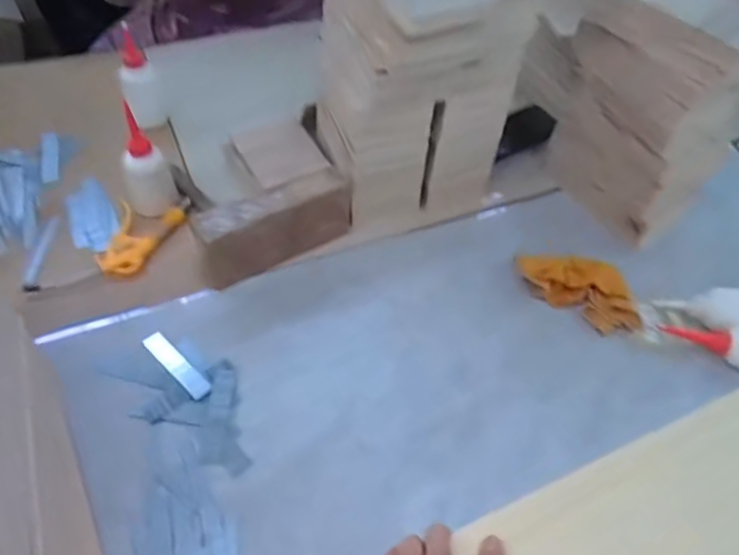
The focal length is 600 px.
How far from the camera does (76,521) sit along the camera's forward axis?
0.564 m

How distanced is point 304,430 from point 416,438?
0.124 meters

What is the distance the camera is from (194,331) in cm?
73.7

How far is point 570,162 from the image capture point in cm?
89.4

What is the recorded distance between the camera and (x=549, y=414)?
668mm

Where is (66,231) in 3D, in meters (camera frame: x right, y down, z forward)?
(-0.416, -0.063, 0.821)

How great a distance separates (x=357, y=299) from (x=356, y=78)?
27.2 centimetres

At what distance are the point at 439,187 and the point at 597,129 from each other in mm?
235

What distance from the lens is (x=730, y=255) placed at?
873 millimetres

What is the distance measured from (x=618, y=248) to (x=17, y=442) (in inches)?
30.94

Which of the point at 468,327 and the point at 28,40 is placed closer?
the point at 468,327

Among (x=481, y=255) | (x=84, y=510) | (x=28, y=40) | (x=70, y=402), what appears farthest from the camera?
(x=28, y=40)

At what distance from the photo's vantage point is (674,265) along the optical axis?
88.4 centimetres

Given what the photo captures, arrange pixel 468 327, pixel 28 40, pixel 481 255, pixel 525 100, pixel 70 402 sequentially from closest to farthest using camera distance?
pixel 70 402 → pixel 468 327 → pixel 481 255 → pixel 525 100 → pixel 28 40

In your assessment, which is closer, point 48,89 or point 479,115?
point 479,115

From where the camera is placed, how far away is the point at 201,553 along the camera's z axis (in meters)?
0.578

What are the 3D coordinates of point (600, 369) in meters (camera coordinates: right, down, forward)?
(0.276, 0.109, 0.713)

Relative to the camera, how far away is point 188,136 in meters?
0.971

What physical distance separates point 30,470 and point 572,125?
2.632 feet

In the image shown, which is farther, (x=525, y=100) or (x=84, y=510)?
(x=525, y=100)

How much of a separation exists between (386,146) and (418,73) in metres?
0.108

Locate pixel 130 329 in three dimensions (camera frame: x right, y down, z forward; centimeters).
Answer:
(-29.4, 6.4, 73.6)

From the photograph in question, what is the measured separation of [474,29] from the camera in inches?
26.73
